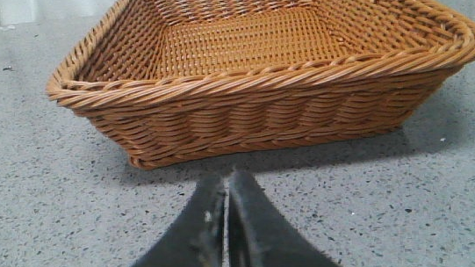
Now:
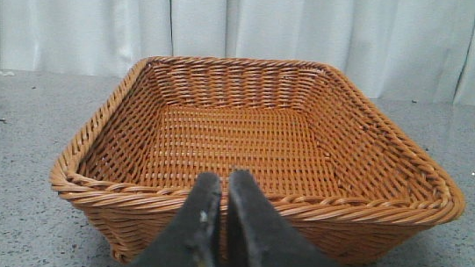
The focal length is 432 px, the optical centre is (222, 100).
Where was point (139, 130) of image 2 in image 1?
[141, 49]
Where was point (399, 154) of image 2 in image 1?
[415, 13]
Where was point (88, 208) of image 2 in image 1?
[89, 113]
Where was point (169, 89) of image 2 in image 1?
[169, 9]
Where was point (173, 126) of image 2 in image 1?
[178, 44]
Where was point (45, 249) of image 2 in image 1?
[64, 169]
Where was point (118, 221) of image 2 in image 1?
[125, 123]
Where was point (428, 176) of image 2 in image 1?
[447, 25]
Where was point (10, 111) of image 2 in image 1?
[16, 59]
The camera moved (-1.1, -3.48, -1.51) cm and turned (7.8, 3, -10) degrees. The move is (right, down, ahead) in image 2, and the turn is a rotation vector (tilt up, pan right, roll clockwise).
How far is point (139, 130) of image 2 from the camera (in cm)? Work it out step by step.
Same point in image 1: (141, 49)
Lens distortion: small
Corrected for the turn = (141, 49) rotated by (-7.8, -3, 10) degrees = (123, 92)
Shift in y = 92 - 130 = -38 px
Pixels from centre = 92 - 100 = -8 px
Depth = (focal length · move down - pixels from centre · move ahead) / shift = (432 · (-3.48) - (-8) · (-1.51)) / (-38) = (-1503.36 - 12.08) / (-38) = -1515.44 / (-38) = 39.9 cm
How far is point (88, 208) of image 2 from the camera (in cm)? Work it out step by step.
Same point in image 1: (89, 113)
Lens distortion: small
Corrected for the turn = (89, 113) rotated by (-7.8, -3, 10) degrees = (57, 147)
Shift in y = 147 - 208 = -61 px
Pixels from centre = 147 - 100 = 47 px
Depth = (focal length · move down - pixels from centre · move ahead) / shift = (432 · (-3.48) - 47 · (-1.51)) / (-61) = (-1503.36 - (-70.97)) / (-61) = -1432.39 / (-61) = 23.5 cm
